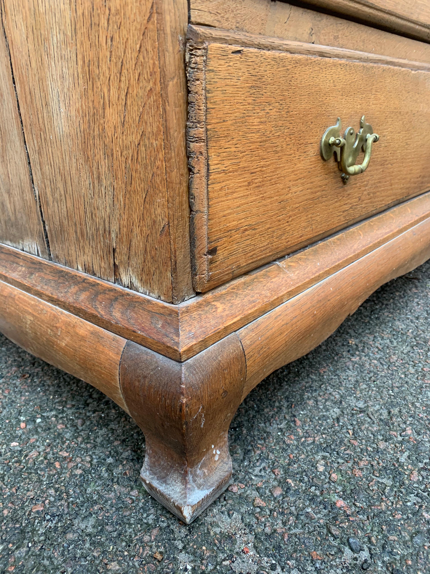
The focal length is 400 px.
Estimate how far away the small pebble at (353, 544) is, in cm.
51.8
